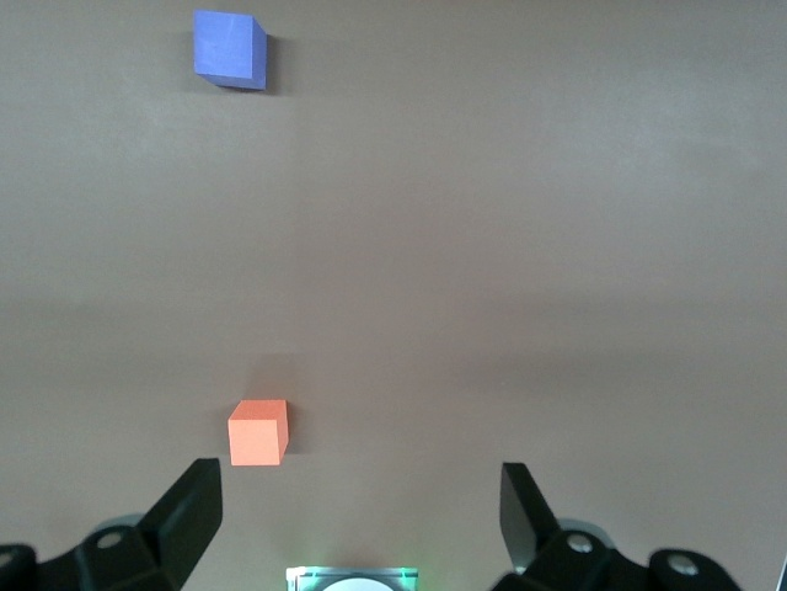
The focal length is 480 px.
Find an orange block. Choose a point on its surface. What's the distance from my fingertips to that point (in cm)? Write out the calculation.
Where the fingertips would meet: at (365, 470), depth ≈ 16.4 cm
Orange block: at (256, 434), depth ≈ 58.7 cm
Forward = object depth - fingertip depth = 58.7 - 16.4 = 42.3 cm
Right of the fingertips ≈ -16.3 cm
Down from the fingertips ≈ 10.9 cm
Total distance = √(forward² + right² + down²) = √(42.3² + (-16.3)² + 10.9²) = 46.6 cm
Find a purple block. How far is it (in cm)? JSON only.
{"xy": [228, 51], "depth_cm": 48.5}
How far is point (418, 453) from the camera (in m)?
0.67
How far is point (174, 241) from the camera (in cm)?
58.8
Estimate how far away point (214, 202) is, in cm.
57.8
